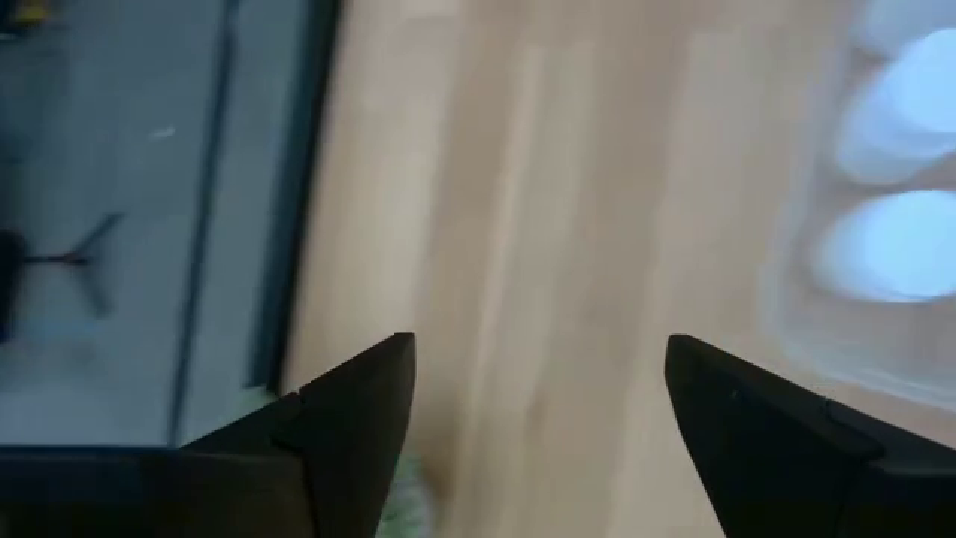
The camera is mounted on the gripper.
With respect to the gripper tips, the lateral displacement of the white bottle at (898, 129) is 13.9cm to the right.
Along the camera's viewing axis, the white bottle at (898, 129) is 17.1cm out.
